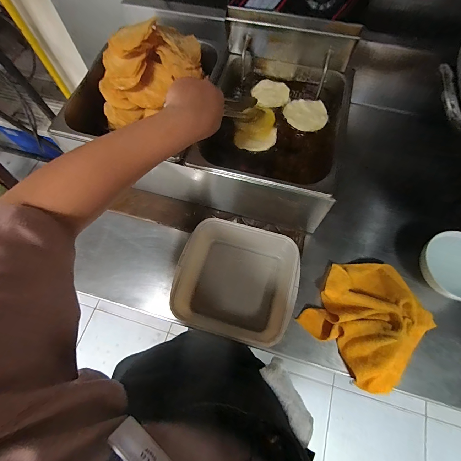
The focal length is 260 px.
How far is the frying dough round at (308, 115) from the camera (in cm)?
54.8
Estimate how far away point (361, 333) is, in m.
0.46
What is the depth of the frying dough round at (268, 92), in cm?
57.5
